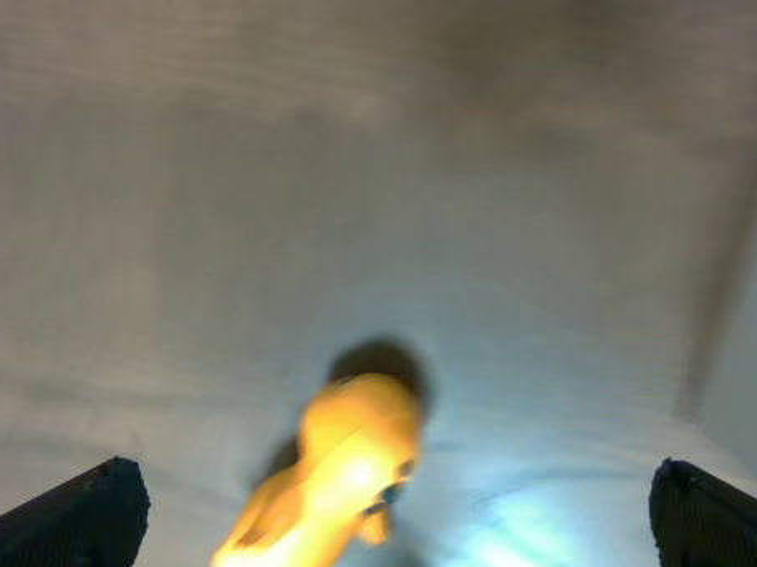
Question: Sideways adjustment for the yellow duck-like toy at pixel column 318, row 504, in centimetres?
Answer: left by 3.6 cm

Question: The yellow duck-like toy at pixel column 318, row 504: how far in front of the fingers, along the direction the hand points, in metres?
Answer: 0.127 m

